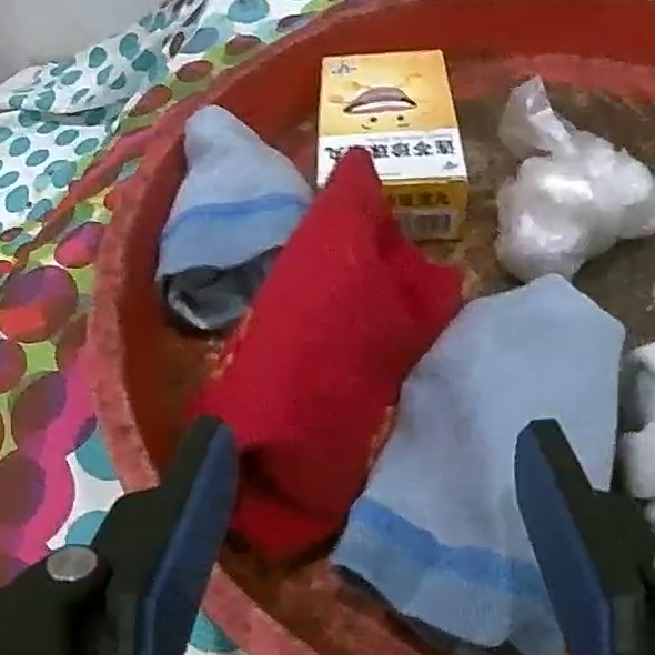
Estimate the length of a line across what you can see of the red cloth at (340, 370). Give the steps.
Actual size: about 4.4 cm
Endpoints: (245, 316), (395, 401)
Size in pixels = sqrt((395 - 245)^2 + (401 - 316)^2) = 172 px
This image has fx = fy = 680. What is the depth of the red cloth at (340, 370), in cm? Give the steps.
Depth = focal length * actual size / size in pixels = 680 * 4.4 / 172 = 17.4 cm
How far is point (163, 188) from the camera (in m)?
0.225
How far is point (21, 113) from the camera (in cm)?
58.5
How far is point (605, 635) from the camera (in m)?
0.067
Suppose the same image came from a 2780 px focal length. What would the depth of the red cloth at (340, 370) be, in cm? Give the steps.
Depth = focal length * actual size / size in pixels = 2780 * 4.4 / 172 = 71.1 cm
